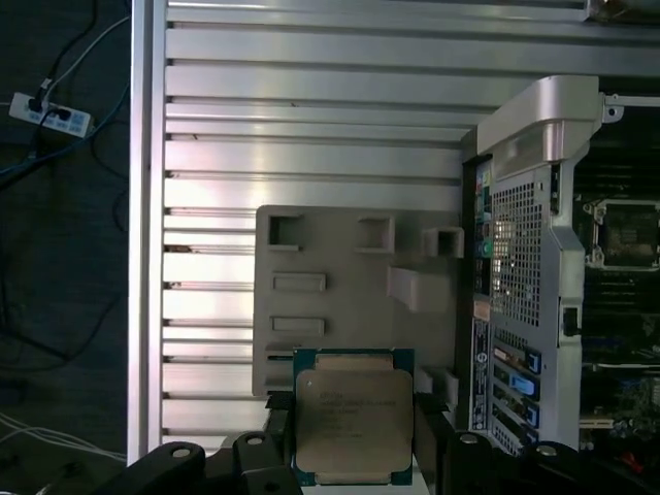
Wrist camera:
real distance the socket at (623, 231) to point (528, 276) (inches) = 8
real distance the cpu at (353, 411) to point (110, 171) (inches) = 52
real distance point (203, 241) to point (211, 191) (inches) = 2
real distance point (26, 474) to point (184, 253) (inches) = 53
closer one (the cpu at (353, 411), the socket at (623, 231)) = cpu
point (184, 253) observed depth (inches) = 17
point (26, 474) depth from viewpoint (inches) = 50
